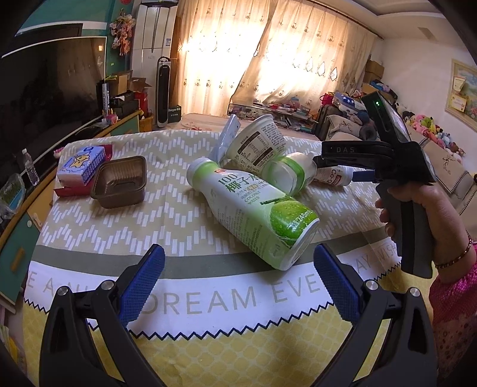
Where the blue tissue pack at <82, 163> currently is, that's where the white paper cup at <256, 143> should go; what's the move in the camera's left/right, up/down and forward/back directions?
left by 23.5 cm, then down by 2.4 cm, then back by 4.6 cm
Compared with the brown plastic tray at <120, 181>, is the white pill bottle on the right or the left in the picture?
right
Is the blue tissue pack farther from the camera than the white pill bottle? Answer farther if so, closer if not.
closer
